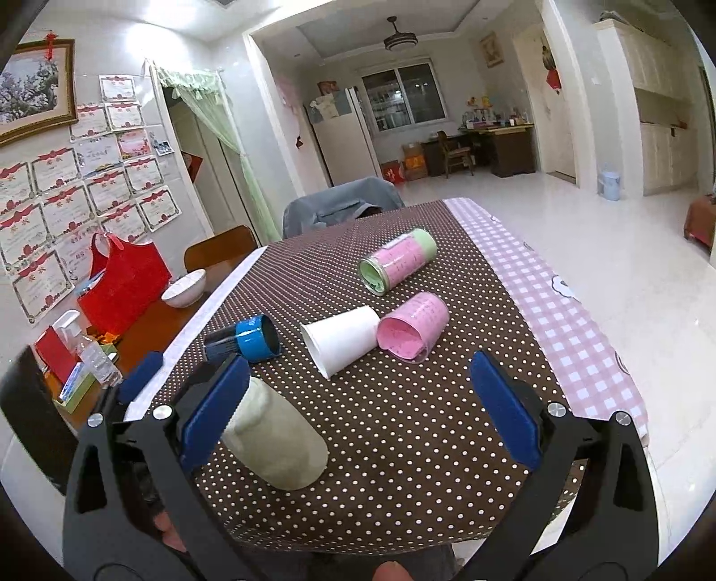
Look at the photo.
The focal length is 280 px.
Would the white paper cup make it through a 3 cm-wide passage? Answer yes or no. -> No.
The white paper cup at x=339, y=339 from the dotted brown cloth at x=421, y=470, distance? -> 16.9 cm.
